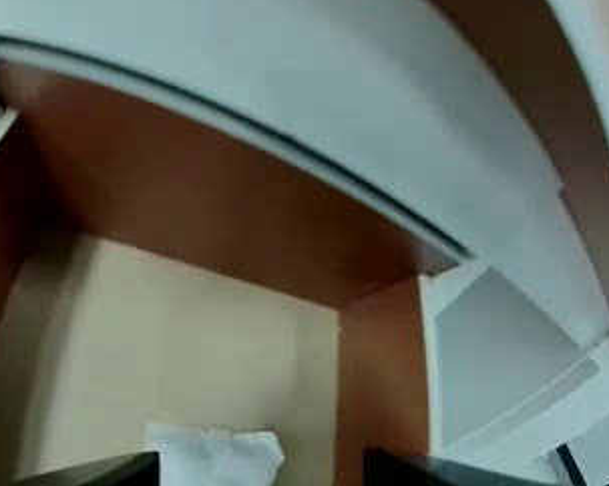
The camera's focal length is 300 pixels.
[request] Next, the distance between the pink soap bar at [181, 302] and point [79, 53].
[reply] No pink soap bar visible.
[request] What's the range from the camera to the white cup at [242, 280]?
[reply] Not in frame.
